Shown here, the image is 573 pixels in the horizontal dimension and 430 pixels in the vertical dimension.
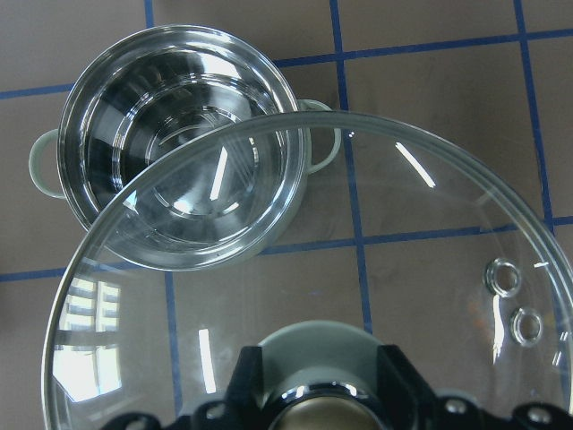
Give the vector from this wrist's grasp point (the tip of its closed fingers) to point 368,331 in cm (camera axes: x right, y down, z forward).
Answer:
(8.1, 8.2, 33.5)

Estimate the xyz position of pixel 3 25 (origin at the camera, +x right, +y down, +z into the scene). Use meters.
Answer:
(-0.382, -0.247, 0.541)

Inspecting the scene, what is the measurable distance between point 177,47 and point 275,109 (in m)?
0.115

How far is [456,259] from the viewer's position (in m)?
0.492

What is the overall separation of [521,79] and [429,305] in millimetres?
308

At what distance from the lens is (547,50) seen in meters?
0.523

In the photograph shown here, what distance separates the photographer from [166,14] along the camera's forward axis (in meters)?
0.537

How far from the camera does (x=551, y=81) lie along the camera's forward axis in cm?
52.1

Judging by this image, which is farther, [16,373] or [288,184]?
[16,373]

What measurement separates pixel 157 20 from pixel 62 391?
1.588ft

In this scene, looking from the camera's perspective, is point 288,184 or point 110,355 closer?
point 110,355

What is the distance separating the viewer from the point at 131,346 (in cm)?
21.9

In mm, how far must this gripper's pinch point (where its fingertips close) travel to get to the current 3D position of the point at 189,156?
112

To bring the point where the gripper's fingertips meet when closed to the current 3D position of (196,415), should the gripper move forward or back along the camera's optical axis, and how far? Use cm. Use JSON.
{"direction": "back", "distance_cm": 5.1}

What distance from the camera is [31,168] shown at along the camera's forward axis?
408mm

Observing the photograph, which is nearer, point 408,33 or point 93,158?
point 93,158

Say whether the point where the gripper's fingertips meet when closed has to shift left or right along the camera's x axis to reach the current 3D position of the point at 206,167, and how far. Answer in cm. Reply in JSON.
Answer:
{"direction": "left", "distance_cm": 5.4}

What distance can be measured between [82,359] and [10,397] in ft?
1.446

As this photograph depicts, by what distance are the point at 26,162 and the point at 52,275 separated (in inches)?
5.91

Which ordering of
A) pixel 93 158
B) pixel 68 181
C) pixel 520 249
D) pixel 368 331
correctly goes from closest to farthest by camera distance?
1. pixel 520 249
2. pixel 68 181
3. pixel 93 158
4. pixel 368 331

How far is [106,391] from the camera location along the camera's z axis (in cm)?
20.7

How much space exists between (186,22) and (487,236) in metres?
0.462

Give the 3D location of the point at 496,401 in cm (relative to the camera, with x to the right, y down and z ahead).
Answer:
(10.4, 9.7, 21.0)

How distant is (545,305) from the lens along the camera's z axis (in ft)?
0.651

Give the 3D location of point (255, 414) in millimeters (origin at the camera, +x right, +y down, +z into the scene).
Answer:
(-11, 61, 124)

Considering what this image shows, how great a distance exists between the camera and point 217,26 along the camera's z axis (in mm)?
534

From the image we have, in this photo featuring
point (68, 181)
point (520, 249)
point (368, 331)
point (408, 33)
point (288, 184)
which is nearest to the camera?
point (520, 249)
